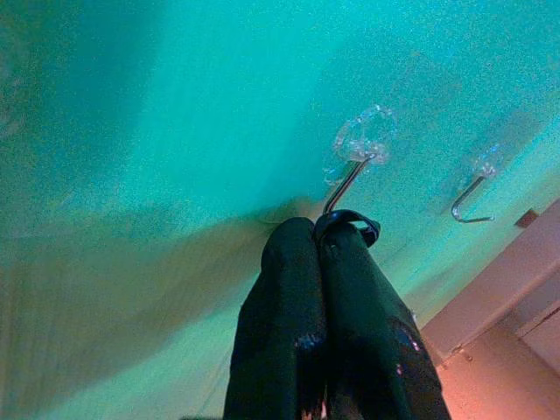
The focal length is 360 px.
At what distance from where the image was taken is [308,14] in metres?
0.063

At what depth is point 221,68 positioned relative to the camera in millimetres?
62

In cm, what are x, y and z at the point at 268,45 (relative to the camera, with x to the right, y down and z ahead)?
(-0.3, -2.9, 6.3)

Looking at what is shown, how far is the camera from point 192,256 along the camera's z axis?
0.091m

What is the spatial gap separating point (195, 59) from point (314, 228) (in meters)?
0.054

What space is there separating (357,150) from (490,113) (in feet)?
0.221

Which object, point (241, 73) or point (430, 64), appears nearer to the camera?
point (241, 73)

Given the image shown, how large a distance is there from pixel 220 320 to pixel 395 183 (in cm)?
7.7

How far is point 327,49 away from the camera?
0.070 meters

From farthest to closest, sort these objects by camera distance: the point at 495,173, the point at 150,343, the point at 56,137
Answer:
the point at 495,173
the point at 150,343
the point at 56,137

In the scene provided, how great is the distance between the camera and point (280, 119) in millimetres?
76

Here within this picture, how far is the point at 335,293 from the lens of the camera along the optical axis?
7.1 centimetres

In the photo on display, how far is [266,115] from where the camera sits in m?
0.074

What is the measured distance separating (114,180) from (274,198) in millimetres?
39

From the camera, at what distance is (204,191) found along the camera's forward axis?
7.8cm

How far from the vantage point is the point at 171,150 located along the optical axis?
67 mm

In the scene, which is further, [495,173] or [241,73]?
[495,173]

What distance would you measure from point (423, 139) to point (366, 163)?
0.081 ft

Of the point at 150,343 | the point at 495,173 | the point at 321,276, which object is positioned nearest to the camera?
the point at 321,276

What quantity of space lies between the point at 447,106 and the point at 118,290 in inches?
4.14

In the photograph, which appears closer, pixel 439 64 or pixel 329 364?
pixel 329 364

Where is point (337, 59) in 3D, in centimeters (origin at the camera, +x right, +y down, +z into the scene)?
(1.1, -3.1, 7.4)

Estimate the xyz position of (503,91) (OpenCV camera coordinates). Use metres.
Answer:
(0.077, -0.041, 0.124)
